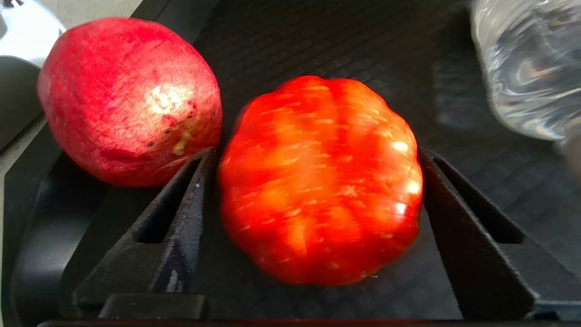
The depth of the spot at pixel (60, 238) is 17.6 cm.
